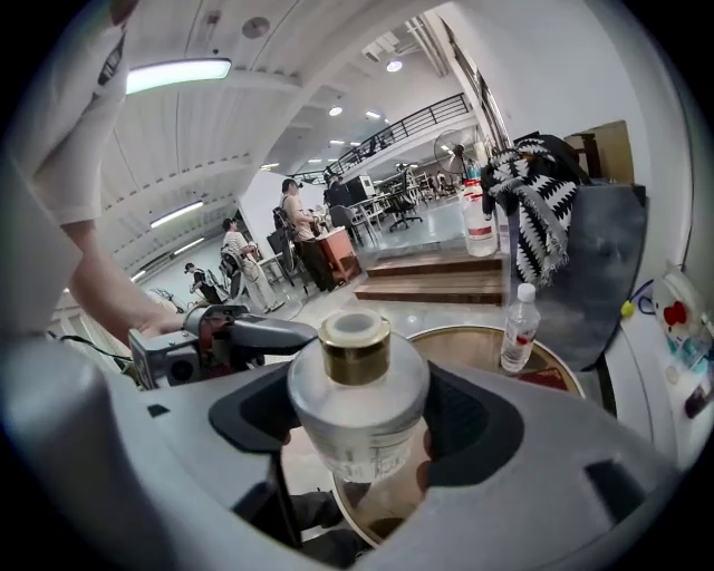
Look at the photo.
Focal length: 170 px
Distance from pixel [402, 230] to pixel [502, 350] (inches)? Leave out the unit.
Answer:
117.6
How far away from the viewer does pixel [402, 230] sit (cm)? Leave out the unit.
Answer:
304.5
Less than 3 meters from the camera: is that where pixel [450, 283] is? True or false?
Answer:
true
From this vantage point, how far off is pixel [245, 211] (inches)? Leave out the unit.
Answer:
154.4
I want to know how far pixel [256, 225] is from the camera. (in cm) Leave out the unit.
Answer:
414.6
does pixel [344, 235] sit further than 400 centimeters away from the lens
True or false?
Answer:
false
